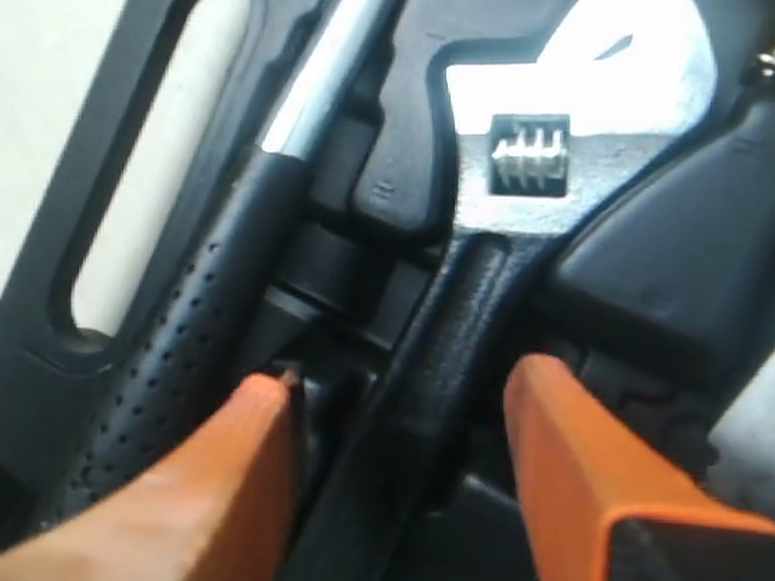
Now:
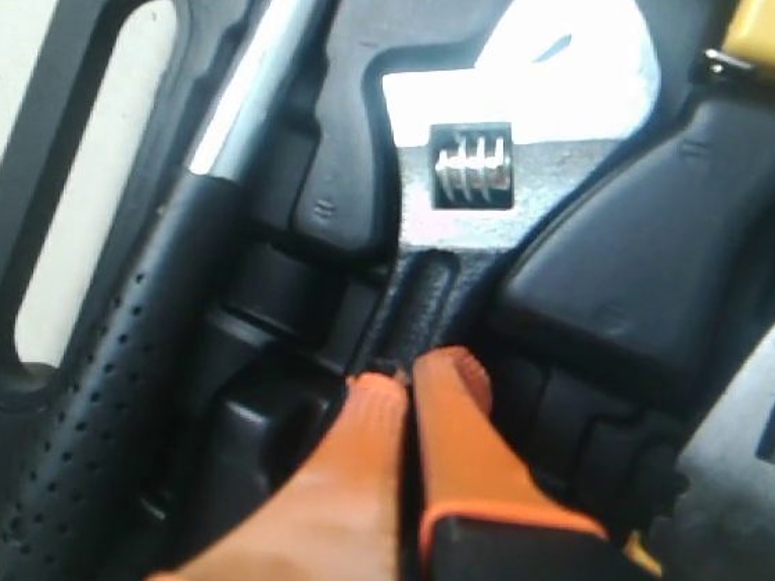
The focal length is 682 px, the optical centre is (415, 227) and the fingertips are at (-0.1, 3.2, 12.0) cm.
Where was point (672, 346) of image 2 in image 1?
[714, 328]
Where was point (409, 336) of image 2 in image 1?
[459, 313]
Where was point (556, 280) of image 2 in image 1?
[606, 265]
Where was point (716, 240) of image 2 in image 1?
[760, 232]
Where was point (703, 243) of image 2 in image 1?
[748, 234]
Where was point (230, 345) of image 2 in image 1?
[279, 319]
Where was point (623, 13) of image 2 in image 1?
[683, 17]
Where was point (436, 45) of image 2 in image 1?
[500, 39]
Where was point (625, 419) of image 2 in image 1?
[659, 398]
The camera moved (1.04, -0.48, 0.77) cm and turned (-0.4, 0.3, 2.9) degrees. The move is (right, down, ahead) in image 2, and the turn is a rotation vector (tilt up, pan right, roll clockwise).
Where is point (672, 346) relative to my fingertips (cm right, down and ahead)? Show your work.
Match in image 1: (714, 328)
Lens distortion: small
Without the rotation = (714, 328) rotated by (0.4, -0.3, -2.9) degrees = (714, 308)
Disparity in x = 714 − 672 = 42 px
Pixels from centre = 714 − 415 = 299 px
Depth = (focal length × move right − pixels from centre × move ahead) ÷ disparity = (682 × 1.04 − 299 × 0.77) ÷ 42 = (709.28 − 230.23) ÷ 42 = 479.05 ÷ 42 = 11.4 cm
Right of the camera = (x − centre x) × depth ÷ focal length = (672 − 415) × 11.4 ÷ 682 = 4.3 cm
Down from the camera = (y − centre y) × depth ÷ focal length = (346 − 227) × 11.4 ÷ 682 = 2.0 cm
From the fingertips = (right, down, depth) − fingertips = (4.3, 2.0, 11.4) − (-0.1, 3.2, 12.0) = (4.4, -1.2, -0.6) cm
If I closed now, would that point be between the fingertips? maybe
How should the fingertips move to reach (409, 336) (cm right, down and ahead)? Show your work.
Match in image 1: (459, 313)
Lens distortion: small
Without the rotation = (459, 313) rotated by (0.4, -0.3, -2.9) degrees = (460, 306)
Disparity in x = 460 − 409 = 51 px
Pixels from centre = 460 − 415 = 45 px
Depth = (focal length × move right − pixels from centre × move ahead) ÷ disparity = (682 × 1.04 − 45 × 0.77) ÷ 51 = (709.28 − 34.65) ÷ 51 = 674.63 ÷ 51 = 13.2 cm
Right of the camera = (x − centre x) × depth ÷ focal length = (409 − 415) × 13.2 ÷ 682 = -0.1 cm
Down from the camera = (y − centre y) × depth ÷ focal length = (336 − 227) × 13.2 ÷ 682 = 2.1 cm
From the fingertips = (right, down, depth) − fingertips = (-0.1, 2.1, 13.2) − (-0.1, 3.2, 12.0) = (0.0, -1.1, 1.2) cm
If I closed now, would that point be between the fingertips? maybe
